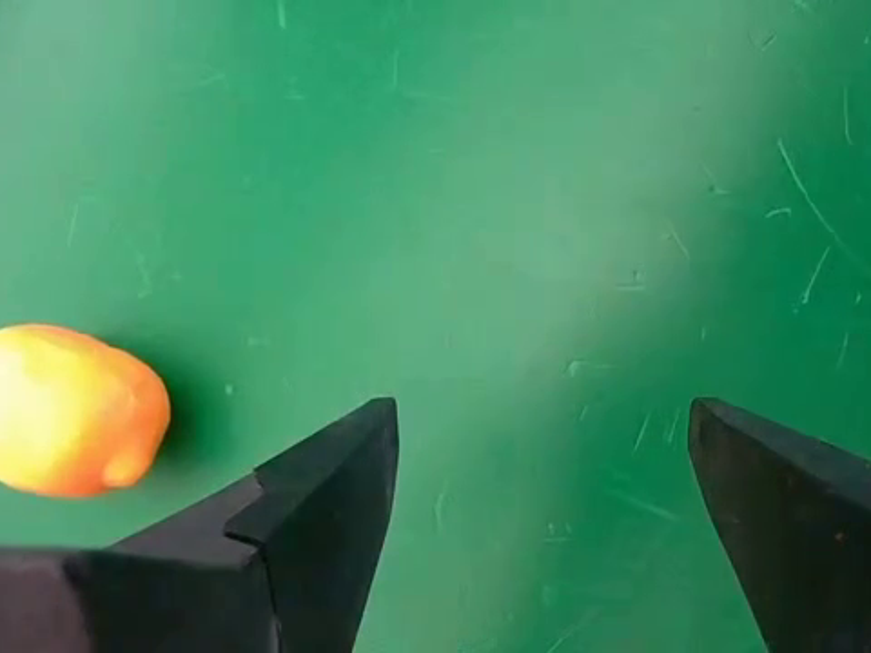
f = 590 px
Ignoring sideways offset, the orange-yellow lemon is ahead of the fingertips along the tool axis by 0.062 meters.
With respect to the gripper tips, the lateral displacement of the orange-yellow lemon is 0.143 meters left.
